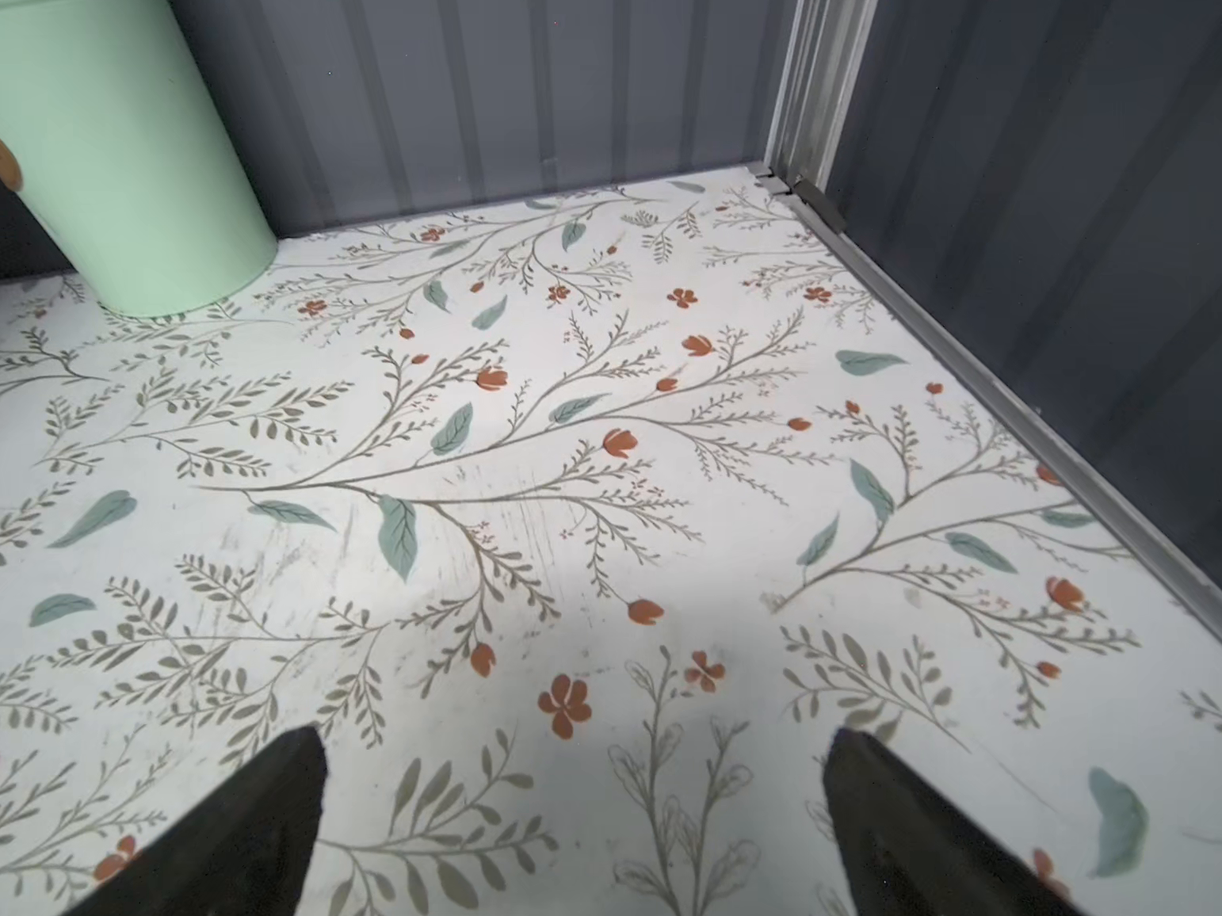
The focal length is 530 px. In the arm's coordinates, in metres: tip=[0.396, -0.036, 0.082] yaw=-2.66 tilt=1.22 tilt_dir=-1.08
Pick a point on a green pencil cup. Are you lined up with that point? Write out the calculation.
Green pencil cup: pixel (63, 73)
Where the gripper would land, going straight down: (598, 847)
Error right in the picture ≈ -0.236 m
Error up in the picture ≈ 0.250 m
Picture right, in the arm's axes = (cos(yaw), sin(yaw)) = (cos(-2.66), sin(-2.66)) = (-0.886, -0.463)
Picture up, in the arm's axes = (-sin(yaw), cos(yaw)) = (0.463, -0.886)
Move = error right · picture right + error up · picture up = -0.236 · (-0.886, -0.463) + 0.250 · (0.463, -0.886) = (0.325, -0.112) m
Target = tip + move = (0.396, -0.036) + (0.325, -0.112) = (0.721, -0.148) m
Length of the move = √(0.325² + (-0.112)²) = 0.344 m
Lined up (within 0.02 m)? 0.344 ≥ 0.02, so no
